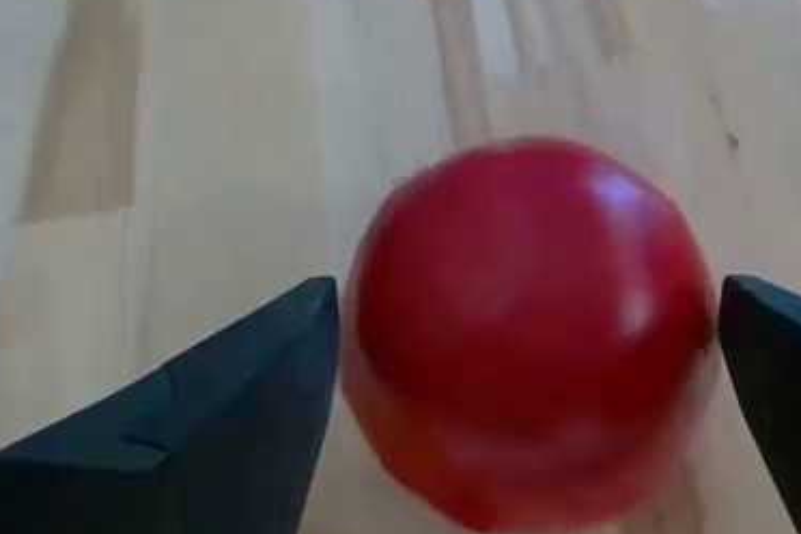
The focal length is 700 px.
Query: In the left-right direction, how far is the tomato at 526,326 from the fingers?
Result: Left 0.3cm.
